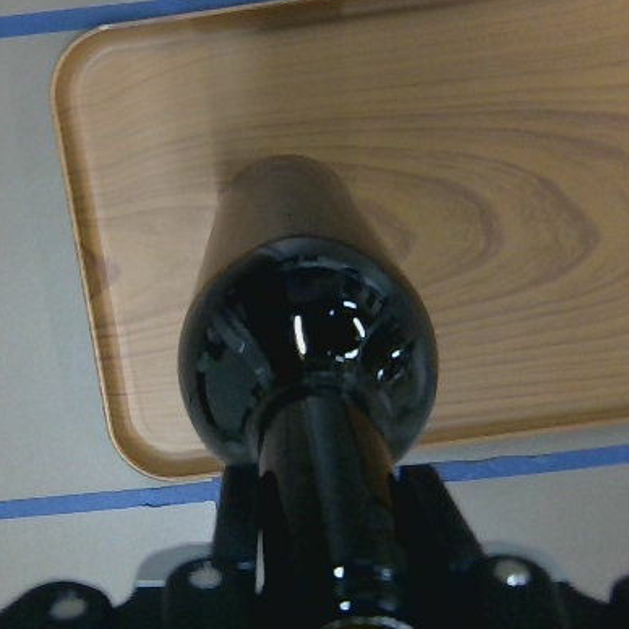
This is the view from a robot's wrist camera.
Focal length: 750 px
**How much lateral travel brings the tool tip in line with the wooden tray at 560,143? Answer in metres. A rough figure will do.**
0.13 m right

**Is the near-black wine bottle at 308,346 positioned less than 0.07 m from the arm's fingertips?**
yes

**As the gripper's camera sees it, which way, up or down, to aim at the wooden tray at 560,143?**
up

**How far in front of the tool tip does the wooden tray at 560,143 sit along the gripper's pointing direction, ignoring sideways offset? Answer in metres. A rough figure will do.**
0.21 m

